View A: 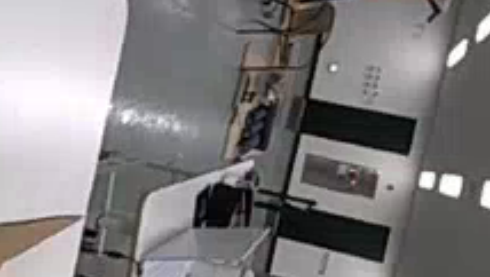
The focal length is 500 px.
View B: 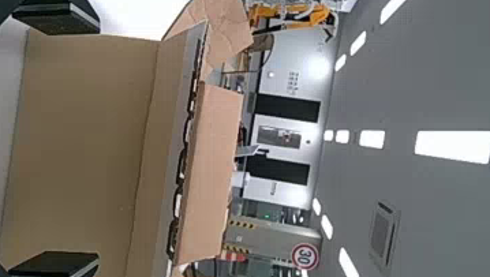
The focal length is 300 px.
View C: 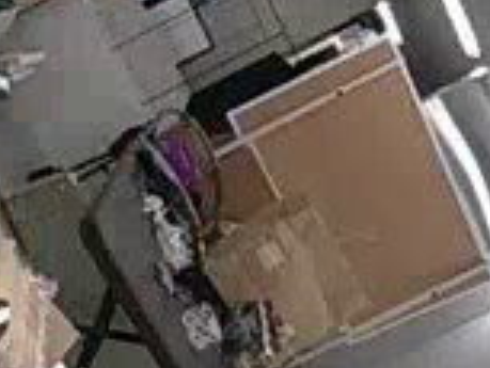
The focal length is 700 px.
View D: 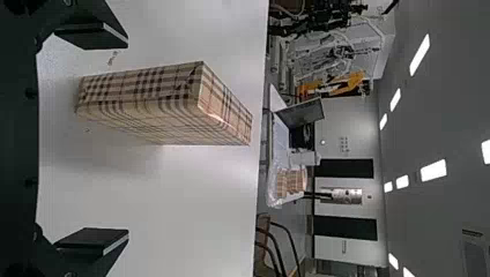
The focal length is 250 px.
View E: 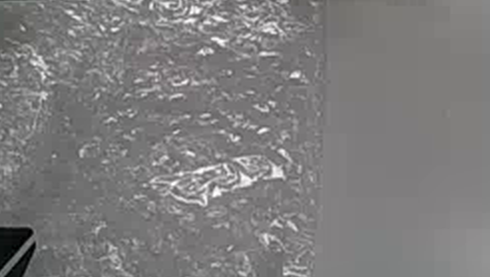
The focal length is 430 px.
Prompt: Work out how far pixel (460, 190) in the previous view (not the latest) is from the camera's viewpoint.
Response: ~3.67 meters.

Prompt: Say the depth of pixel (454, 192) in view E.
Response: ~0.25 meters.

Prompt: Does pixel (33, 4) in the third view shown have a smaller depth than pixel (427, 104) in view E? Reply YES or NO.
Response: NO.

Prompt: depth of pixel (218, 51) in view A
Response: ~3.96 meters.

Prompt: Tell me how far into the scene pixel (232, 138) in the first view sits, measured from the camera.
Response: ~4.90 meters.

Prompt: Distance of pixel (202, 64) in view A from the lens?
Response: ~3.64 meters.

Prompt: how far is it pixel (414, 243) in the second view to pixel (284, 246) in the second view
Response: ~5.20 meters.

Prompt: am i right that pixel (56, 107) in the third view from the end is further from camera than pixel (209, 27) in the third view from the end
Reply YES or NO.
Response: NO.

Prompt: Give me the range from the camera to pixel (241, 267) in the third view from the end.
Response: ~1.84 meters.

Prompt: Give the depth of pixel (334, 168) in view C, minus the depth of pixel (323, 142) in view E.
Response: 3.34 meters.

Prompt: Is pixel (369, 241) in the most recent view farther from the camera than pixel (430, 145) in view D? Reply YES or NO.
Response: NO.

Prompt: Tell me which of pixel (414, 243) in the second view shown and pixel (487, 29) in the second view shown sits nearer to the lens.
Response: Pixel (487, 29) in the second view shown.

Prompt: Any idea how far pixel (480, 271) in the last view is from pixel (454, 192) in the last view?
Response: ~0.04 meters.

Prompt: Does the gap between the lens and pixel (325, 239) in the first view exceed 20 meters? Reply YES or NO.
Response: NO.

